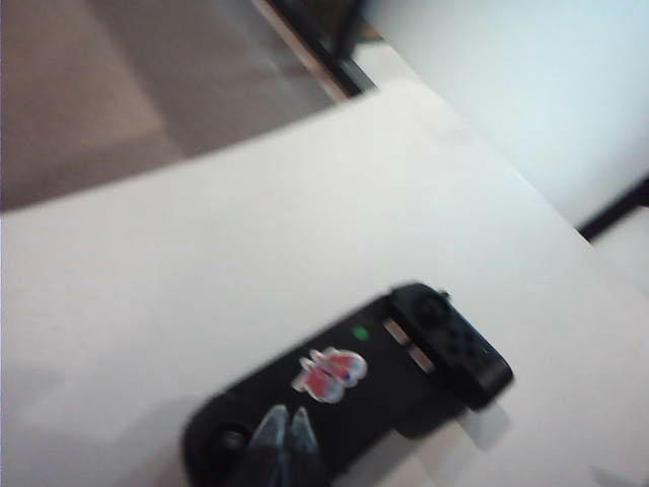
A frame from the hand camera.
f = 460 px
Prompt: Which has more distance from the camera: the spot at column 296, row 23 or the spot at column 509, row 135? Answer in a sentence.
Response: Between the spot at column 296, row 23 and the spot at column 509, row 135, the one that lies farther from the camera is the spot at column 296, row 23.

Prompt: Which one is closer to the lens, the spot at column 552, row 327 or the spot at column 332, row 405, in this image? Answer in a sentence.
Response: Between the spot at column 552, row 327 and the spot at column 332, row 405, the one that comes first in depth is the spot at column 332, row 405.

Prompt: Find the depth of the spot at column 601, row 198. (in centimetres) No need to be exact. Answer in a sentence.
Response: The picture puts the spot at column 601, row 198 at a depth of 118 cm.

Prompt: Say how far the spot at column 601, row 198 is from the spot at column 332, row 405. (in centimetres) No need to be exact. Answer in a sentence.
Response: The distance from the spot at column 601, row 198 to the spot at column 332, row 405 is 114 cm.

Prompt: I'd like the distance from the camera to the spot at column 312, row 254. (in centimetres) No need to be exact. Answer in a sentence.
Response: The camera sees the spot at column 312, row 254 at a depth of 39 cm.

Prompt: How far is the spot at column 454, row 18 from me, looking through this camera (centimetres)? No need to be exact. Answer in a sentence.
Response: Relative to the camera, the spot at column 454, row 18 sits at a depth of 137 cm.

